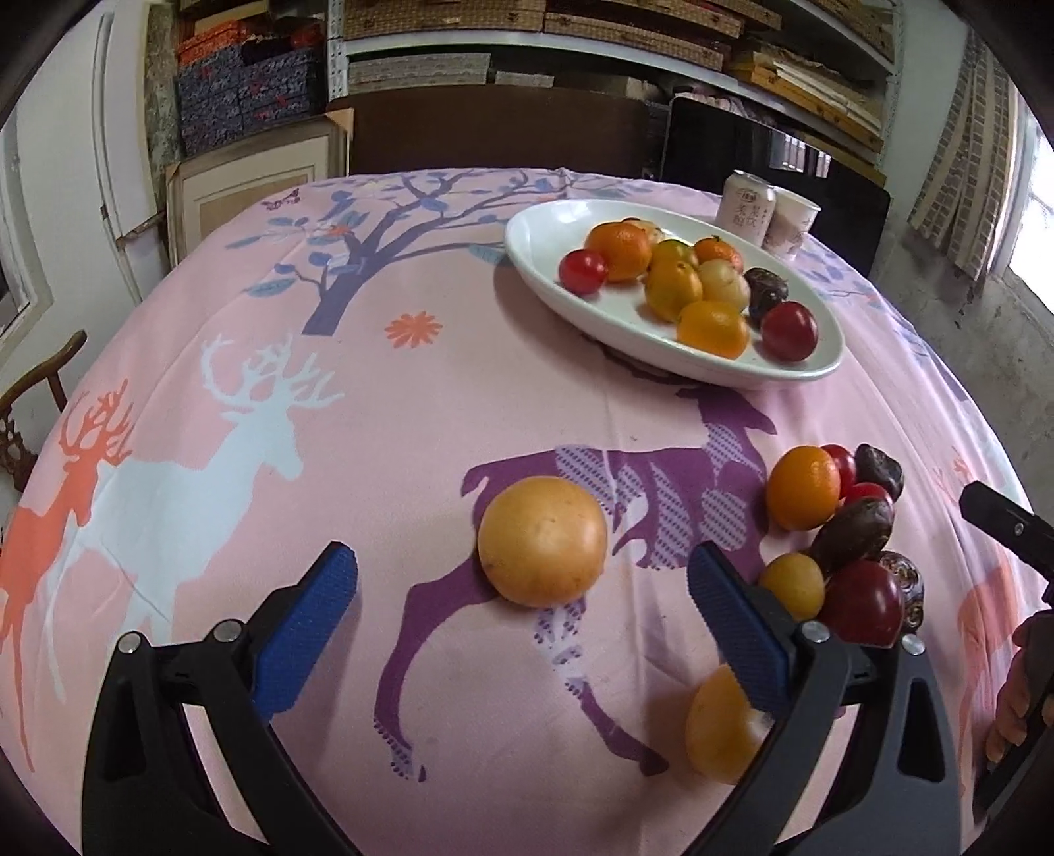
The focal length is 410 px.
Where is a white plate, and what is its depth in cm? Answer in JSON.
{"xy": [543, 233], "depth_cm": 28.1}
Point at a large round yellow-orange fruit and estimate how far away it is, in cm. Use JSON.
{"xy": [543, 530], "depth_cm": 11.8}
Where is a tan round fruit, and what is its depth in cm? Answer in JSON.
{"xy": [726, 732], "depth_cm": 7.8}
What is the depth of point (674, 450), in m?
0.178
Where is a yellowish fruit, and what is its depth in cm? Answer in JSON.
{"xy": [792, 577], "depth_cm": 11.5}
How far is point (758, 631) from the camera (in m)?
0.069
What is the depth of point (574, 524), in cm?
12.0
